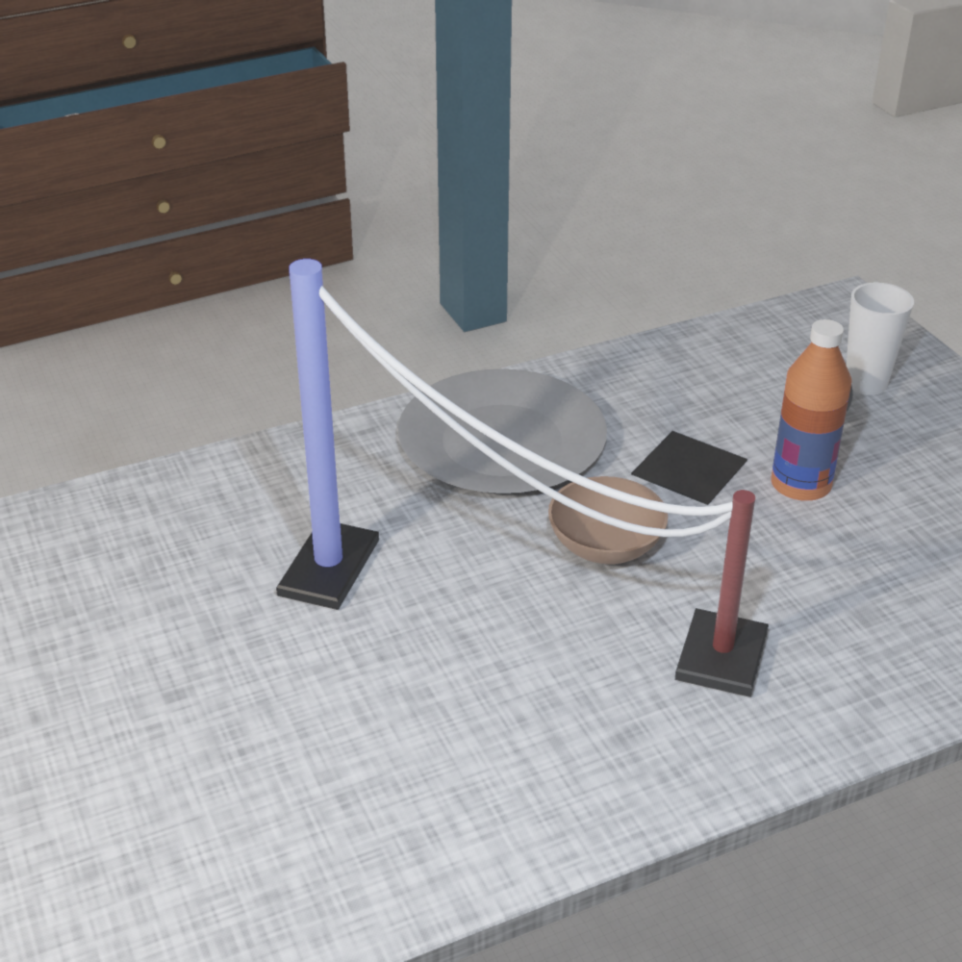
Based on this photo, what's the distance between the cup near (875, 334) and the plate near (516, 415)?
1.3 feet
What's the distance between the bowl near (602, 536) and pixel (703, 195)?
8.1 feet
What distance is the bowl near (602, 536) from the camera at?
5.0 feet
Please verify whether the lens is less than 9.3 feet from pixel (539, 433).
Yes
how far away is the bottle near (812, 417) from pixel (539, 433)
1.0 feet
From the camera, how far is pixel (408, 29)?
15.3 feet
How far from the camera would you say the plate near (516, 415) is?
5.5 feet
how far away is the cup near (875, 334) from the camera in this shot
5.4 feet
